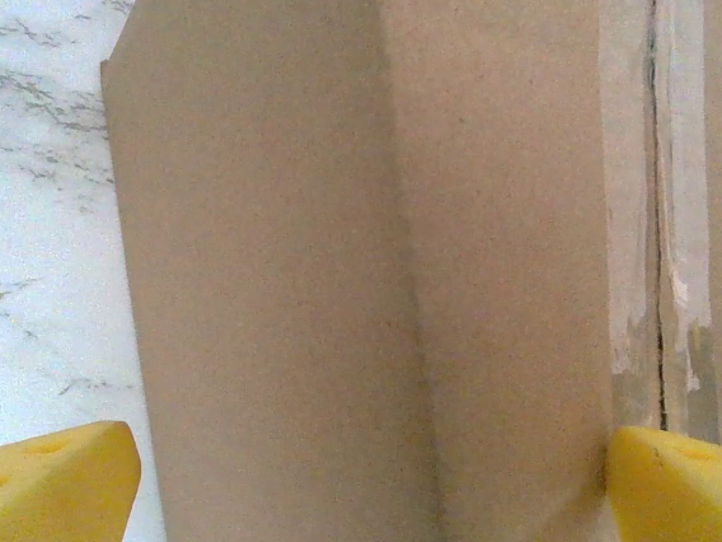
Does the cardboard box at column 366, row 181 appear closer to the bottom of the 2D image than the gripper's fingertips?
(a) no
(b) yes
a

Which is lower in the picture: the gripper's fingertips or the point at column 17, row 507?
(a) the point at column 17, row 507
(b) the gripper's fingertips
a

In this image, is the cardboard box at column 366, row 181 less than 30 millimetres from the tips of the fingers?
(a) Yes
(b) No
b

